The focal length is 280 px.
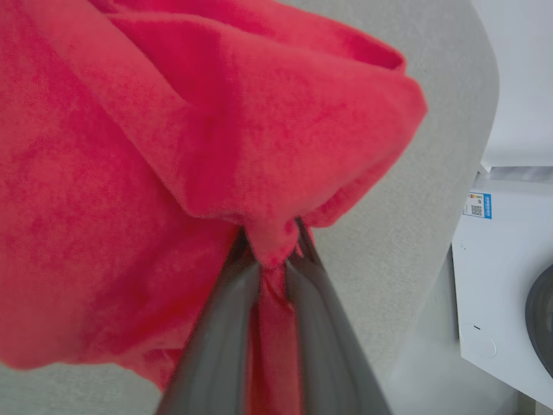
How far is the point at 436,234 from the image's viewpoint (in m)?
0.266

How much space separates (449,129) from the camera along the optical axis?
0.259 metres

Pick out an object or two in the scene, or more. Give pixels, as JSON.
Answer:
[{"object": "garment", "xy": [132, 173]}]

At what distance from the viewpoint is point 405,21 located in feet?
0.710

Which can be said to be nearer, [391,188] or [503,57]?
[391,188]

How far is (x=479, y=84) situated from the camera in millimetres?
286

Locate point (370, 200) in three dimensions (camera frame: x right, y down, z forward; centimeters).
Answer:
(7.1, -0.6, 21.4)

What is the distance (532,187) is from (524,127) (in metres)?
0.177

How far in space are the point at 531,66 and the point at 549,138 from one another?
231 millimetres

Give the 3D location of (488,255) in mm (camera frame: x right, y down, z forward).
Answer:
(562, 126, 747)

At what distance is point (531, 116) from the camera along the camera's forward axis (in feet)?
1.944

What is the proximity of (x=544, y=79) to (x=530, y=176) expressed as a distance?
0.322 meters

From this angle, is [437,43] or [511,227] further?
[511,227]

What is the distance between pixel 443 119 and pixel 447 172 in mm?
48

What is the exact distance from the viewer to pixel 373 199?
0.707 feet

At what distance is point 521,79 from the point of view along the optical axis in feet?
1.719

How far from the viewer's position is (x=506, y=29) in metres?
0.453

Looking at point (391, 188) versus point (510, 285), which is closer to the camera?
point (391, 188)
